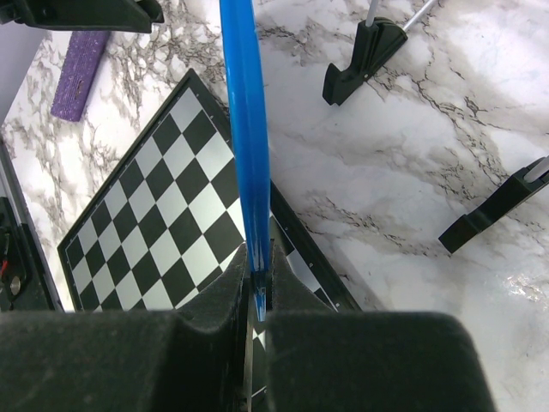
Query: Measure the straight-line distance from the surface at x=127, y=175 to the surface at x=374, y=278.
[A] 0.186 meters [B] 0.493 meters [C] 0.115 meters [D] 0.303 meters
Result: D
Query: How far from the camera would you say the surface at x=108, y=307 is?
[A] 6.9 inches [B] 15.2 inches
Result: B
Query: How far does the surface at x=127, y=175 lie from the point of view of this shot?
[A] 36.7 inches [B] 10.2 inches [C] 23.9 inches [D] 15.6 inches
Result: D
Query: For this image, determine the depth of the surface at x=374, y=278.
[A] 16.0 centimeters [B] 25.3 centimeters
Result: B
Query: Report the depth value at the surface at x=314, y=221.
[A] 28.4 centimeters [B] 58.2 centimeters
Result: A
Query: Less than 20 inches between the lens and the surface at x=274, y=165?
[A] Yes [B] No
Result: A
